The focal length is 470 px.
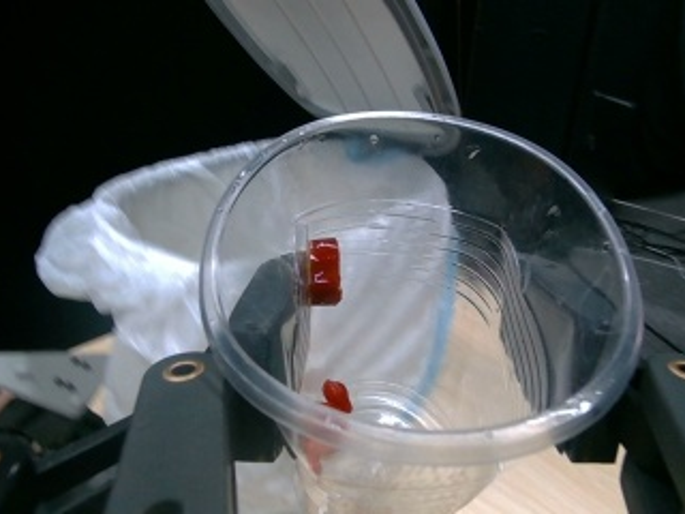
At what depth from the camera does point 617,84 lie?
1549mm

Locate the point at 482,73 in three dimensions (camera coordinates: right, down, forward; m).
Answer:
(0.493, -0.642, 1.604)

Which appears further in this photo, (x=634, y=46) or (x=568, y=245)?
(x=634, y=46)

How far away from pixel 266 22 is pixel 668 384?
33.2 centimetres

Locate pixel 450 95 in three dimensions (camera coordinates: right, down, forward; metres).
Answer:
(0.058, -0.086, 0.245)

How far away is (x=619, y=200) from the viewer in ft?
7.06

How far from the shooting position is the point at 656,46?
1646mm

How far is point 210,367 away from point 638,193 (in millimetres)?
2486

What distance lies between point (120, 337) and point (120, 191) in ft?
0.40

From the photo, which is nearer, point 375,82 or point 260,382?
point 260,382

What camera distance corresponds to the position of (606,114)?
150.2 centimetres

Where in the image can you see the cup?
(510, 311)

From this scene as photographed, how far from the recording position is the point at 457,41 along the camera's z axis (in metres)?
1.53

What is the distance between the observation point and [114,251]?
0.24 meters

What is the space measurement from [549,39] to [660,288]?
101.4cm

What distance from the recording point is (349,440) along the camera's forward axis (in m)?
0.06

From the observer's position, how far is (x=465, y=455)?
61mm

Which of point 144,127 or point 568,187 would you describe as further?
point 144,127
